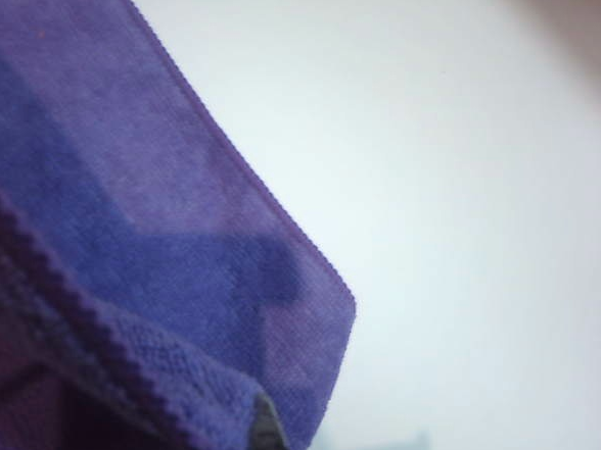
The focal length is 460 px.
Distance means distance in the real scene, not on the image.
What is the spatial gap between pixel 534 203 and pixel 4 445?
263 mm

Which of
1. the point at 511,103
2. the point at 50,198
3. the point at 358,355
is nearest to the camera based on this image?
the point at 50,198

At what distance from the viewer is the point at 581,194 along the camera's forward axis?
0.908 ft

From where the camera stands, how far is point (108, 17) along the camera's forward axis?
192mm

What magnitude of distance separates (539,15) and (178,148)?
0.25 m

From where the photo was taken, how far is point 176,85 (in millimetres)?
196

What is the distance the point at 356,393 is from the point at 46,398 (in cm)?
11.7

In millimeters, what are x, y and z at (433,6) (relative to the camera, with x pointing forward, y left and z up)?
(264, -76, 125)

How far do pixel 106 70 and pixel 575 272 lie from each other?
25.9 centimetres

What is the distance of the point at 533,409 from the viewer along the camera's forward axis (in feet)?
0.76

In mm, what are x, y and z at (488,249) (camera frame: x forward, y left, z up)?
(242, -97, -13)

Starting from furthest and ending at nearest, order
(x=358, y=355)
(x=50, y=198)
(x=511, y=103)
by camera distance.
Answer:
(x=511, y=103)
(x=358, y=355)
(x=50, y=198)

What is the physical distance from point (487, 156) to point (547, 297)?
0.267 ft

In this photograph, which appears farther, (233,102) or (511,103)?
(511,103)

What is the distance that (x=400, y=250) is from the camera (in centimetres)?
22.2

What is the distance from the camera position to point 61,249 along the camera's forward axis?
0.17 meters

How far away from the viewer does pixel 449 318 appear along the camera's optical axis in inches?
8.83

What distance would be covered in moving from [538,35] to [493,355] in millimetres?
202

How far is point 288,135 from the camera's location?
8.38 inches

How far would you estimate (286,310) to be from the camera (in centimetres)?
18.8

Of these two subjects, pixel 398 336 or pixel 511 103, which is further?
pixel 511 103

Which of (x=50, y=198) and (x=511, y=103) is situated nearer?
(x=50, y=198)

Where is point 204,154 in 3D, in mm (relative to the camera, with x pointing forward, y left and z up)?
(194, 40, 30)
